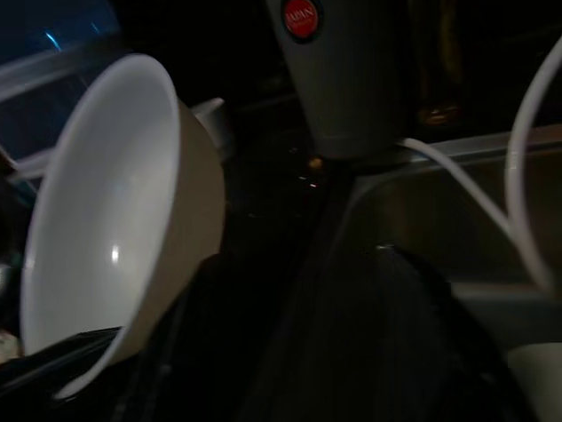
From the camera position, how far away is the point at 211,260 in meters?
0.101

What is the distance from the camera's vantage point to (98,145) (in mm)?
212

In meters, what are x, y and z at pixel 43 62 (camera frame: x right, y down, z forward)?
(-0.284, -0.177, 0.420)

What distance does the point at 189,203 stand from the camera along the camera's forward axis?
117mm

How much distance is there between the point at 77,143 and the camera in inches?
8.21

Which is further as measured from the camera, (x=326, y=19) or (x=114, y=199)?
(x=326, y=19)

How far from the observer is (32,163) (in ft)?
1.564

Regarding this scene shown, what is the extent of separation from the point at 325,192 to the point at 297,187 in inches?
1.45

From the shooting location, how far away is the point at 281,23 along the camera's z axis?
0.340m

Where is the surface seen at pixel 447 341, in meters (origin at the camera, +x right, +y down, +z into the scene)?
(0.032, 0.025, 0.069)

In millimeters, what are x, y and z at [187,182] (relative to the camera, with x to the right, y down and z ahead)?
(-31, -10, 118)

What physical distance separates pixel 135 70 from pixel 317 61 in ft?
0.727

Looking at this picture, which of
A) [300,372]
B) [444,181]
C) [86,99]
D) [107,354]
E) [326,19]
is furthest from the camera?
[444,181]

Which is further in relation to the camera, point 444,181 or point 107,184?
point 444,181

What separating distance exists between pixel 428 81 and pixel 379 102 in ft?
0.202

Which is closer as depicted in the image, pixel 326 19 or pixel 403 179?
pixel 326 19

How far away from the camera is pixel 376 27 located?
12.87 inches

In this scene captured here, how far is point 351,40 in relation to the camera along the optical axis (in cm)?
32.7

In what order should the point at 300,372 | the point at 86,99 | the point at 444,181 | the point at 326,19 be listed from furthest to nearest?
the point at 444,181, the point at 326,19, the point at 300,372, the point at 86,99

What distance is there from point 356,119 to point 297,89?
0.075 m

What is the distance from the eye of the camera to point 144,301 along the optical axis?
0.105 metres

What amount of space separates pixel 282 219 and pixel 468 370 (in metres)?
0.281

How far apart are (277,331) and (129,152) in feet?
0.489
